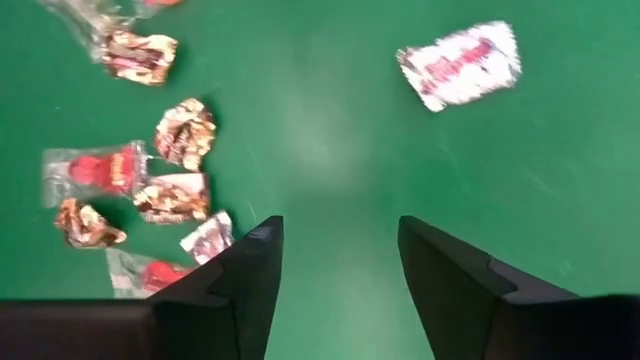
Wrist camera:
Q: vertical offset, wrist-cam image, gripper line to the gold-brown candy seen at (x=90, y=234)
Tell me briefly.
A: Target offset 4.5 cm down.
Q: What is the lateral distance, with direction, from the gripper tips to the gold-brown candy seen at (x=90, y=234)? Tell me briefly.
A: Best guess: 15.0 cm to the left.
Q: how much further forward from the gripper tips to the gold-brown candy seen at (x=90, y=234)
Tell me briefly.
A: 7.7 cm in the pointing direction.
